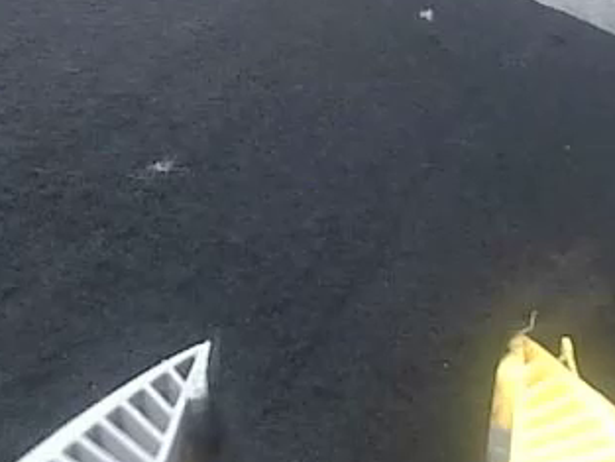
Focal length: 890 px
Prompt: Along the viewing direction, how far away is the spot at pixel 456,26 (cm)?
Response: 38.8 cm

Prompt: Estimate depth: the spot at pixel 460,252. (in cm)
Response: 29.3 cm

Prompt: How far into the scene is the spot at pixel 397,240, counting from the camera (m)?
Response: 0.290 m

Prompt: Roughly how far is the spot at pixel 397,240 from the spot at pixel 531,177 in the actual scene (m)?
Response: 0.069 m

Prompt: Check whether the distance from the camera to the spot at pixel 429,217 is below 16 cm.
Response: No

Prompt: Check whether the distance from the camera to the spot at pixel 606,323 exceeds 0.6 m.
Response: No

